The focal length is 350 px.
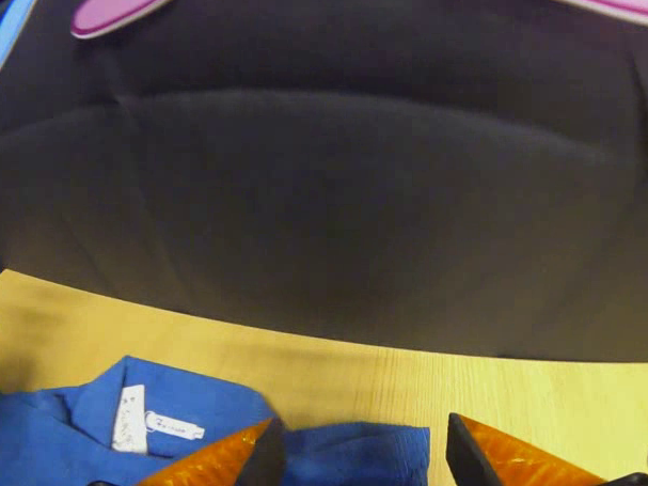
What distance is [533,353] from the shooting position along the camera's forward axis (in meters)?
0.27

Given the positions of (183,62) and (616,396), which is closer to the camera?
(183,62)

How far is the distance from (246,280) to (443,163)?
0.19m

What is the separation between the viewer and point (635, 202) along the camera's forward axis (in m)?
0.15

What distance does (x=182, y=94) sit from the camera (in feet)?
0.61

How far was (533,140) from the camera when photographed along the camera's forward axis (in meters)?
0.15

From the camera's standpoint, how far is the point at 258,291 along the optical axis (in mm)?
295

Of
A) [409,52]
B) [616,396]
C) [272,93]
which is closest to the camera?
[409,52]

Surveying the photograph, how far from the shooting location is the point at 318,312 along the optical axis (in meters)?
0.30

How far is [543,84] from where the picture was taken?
0.427 feet

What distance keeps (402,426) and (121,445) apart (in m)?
0.25

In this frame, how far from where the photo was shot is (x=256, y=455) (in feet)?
0.34

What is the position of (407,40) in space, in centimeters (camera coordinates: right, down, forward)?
(3.6, -11.5, 13.8)

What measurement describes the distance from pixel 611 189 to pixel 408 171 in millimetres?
128

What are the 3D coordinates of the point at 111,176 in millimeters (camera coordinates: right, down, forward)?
(-181, -70, 247)

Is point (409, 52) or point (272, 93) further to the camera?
point (272, 93)

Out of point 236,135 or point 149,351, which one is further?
point 149,351

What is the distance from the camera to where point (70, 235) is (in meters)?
0.32

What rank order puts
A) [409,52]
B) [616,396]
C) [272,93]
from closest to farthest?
[409,52] < [272,93] < [616,396]

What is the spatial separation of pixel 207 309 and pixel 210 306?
0.033ft

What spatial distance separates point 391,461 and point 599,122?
0.28m

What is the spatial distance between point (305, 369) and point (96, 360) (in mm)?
239

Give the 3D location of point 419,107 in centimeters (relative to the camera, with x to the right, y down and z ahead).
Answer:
(4.6, -8.2, 16.2)
